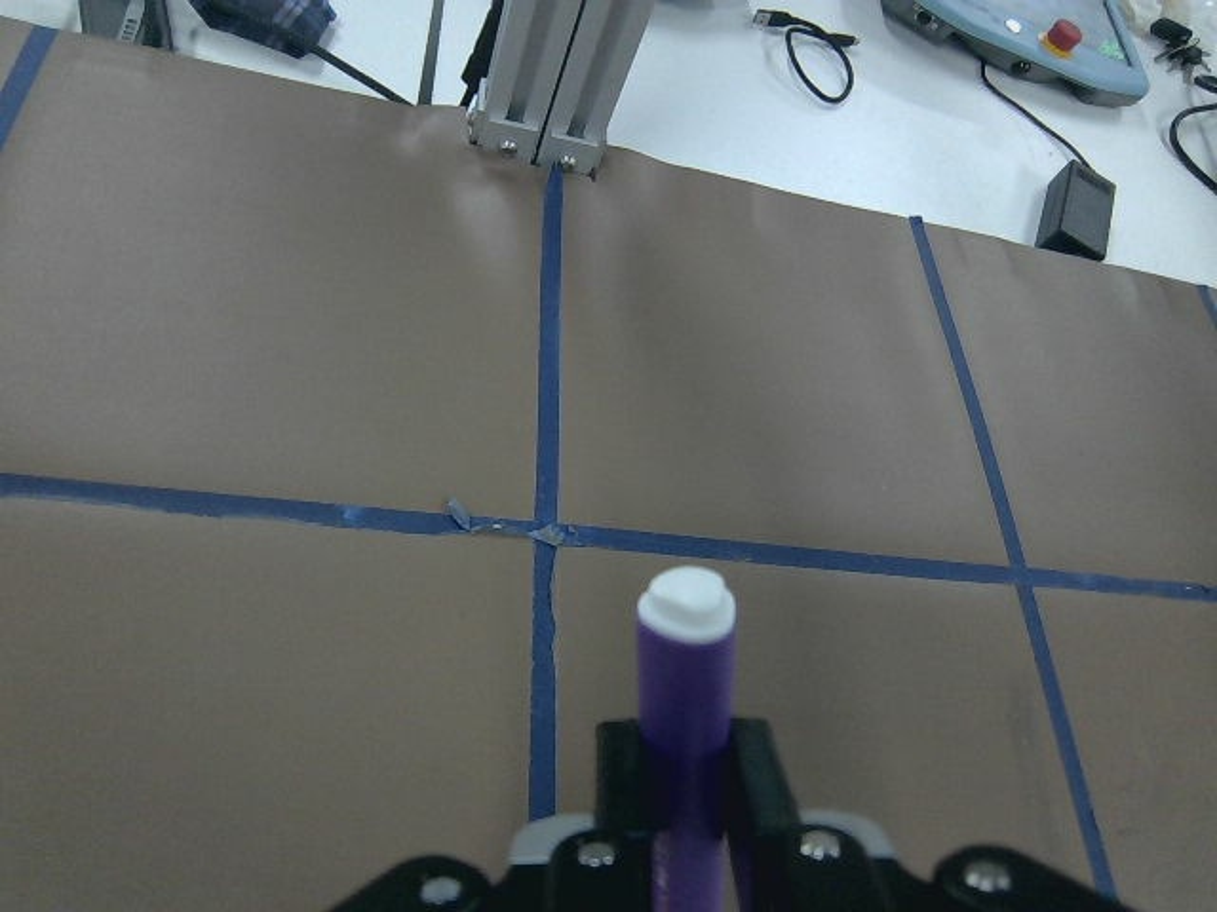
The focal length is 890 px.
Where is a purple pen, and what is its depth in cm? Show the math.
Location: (681, 722)
Edge pixels: (643, 739), (727, 739)
Size in the image = 727 - 643 = 84 px
True size ≈ 1.4 cm
Depth = focal length * true size / size in the image = 890 * 1.4 / 84 = 14.8 cm
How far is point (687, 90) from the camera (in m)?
0.638
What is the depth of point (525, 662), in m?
0.334
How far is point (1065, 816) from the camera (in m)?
0.376
